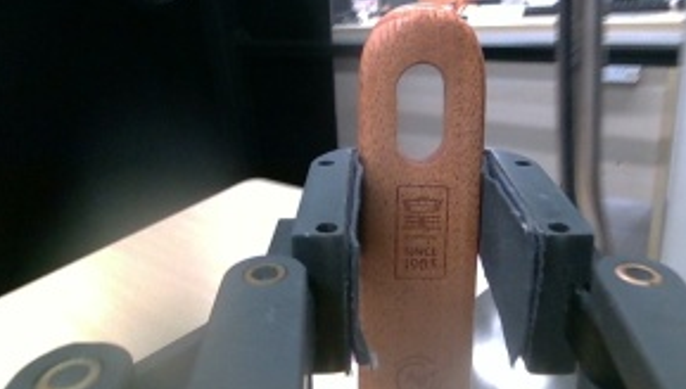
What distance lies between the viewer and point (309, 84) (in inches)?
56.48

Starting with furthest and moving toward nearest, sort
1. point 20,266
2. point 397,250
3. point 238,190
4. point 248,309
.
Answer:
point 20,266, point 238,190, point 397,250, point 248,309

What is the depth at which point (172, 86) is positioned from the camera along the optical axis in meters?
1.557

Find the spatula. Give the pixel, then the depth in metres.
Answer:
(418,269), 0.100 metres

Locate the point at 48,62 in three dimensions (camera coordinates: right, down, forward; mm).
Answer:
(-716, -323, 1275)

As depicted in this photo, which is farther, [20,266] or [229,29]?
[229,29]

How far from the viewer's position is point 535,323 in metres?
0.077

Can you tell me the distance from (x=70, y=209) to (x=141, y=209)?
210 millimetres

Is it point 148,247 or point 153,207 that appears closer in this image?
point 148,247

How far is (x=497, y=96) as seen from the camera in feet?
4.884

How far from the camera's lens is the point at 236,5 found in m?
1.490

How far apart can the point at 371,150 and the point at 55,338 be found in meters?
0.461

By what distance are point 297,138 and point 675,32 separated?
1.013 metres

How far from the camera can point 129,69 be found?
145.3 centimetres

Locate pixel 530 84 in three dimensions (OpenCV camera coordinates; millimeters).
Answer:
(531, -313, 1413)

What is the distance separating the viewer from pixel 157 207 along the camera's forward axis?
1601 mm

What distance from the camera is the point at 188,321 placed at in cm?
45.7

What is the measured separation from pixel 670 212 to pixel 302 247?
0.432 feet
